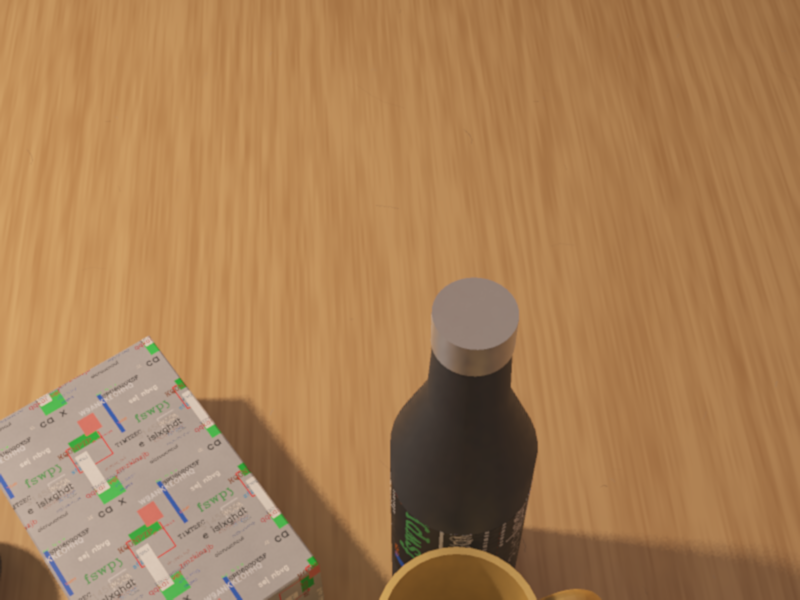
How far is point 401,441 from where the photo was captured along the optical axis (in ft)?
1.564

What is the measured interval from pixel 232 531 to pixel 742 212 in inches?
14.82

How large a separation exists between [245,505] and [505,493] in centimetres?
14.0

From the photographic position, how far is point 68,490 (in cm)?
55.9

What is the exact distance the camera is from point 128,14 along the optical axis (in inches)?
32.99

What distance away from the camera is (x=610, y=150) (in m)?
0.765

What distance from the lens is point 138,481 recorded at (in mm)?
561

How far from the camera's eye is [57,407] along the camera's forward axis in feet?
1.916

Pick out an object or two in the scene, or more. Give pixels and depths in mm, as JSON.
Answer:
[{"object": "bottle", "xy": [464, 434], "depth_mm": 449}]

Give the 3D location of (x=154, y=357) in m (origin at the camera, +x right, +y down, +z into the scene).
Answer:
(-0.122, 0.029, 0.601)

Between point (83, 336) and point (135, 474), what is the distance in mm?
146

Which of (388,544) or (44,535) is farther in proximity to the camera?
(388,544)

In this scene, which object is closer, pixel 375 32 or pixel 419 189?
pixel 419 189

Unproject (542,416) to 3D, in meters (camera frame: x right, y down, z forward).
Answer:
(0.077, 0.063, 0.654)

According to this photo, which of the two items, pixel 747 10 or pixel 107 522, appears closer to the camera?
pixel 107 522

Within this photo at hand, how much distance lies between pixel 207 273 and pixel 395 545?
9.26 inches

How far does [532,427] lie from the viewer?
1.596ft

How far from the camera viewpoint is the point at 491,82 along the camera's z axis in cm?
80.0
